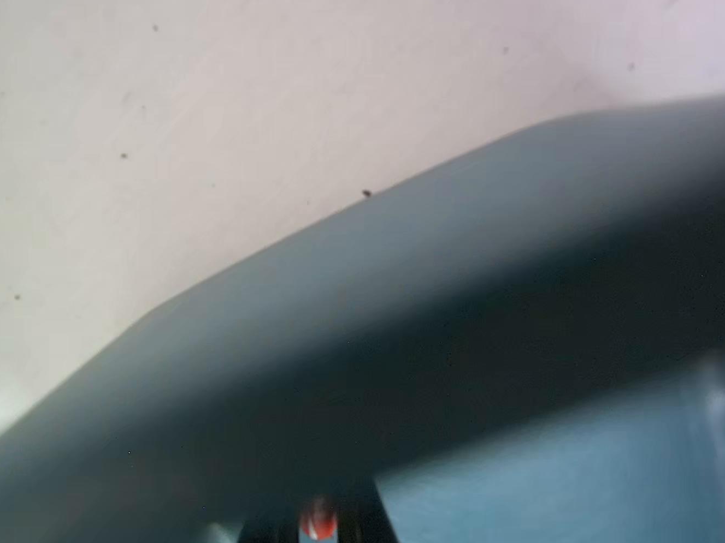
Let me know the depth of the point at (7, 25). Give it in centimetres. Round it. Somewhere near 6 cm.
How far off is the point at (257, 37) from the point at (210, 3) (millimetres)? It's about 10 mm.
